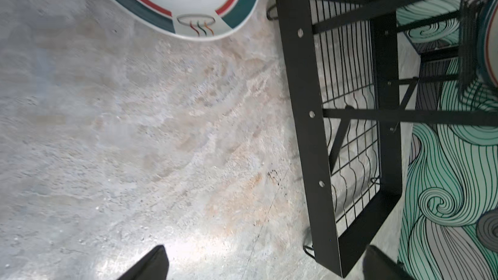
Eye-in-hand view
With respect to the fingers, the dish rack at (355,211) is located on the right.
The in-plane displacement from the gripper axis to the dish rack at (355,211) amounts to 19.0 cm to the right and 23.8 cm down.
